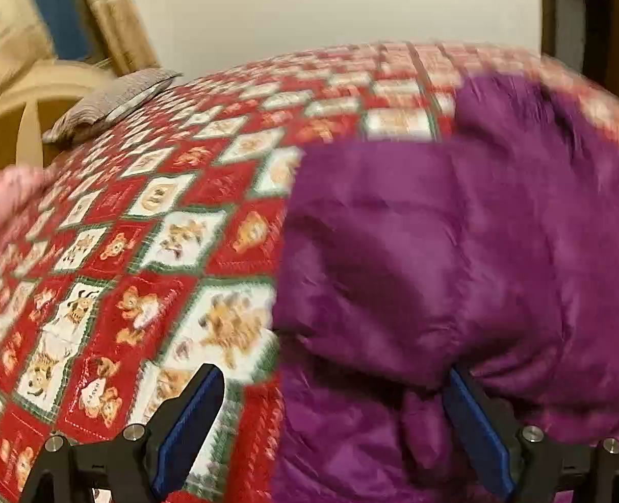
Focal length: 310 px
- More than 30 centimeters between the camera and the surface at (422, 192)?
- No
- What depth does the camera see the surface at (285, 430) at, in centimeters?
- 12.4 centimeters
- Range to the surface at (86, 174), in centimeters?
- 56.6 centimeters
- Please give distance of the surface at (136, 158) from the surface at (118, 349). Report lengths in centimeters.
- 41.6 centimeters
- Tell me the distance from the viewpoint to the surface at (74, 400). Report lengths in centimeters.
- 17.4 centimeters
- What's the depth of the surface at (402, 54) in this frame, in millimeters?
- 748 millimeters
